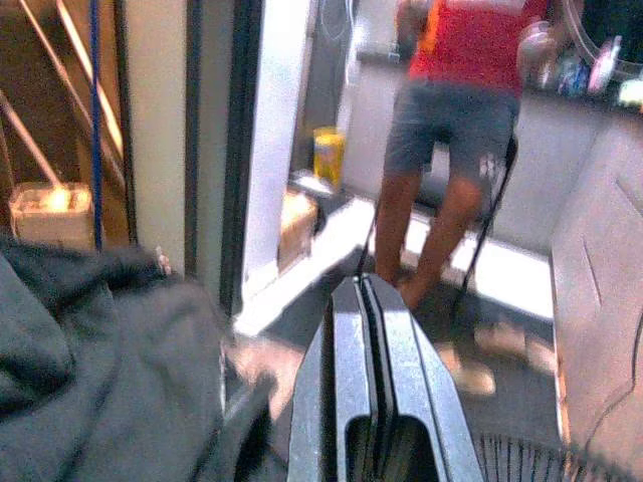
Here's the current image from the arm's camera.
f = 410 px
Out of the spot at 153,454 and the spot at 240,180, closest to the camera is the spot at 153,454.
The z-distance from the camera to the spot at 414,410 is 6.9 cm.
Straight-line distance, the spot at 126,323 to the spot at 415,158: 97.2 cm.
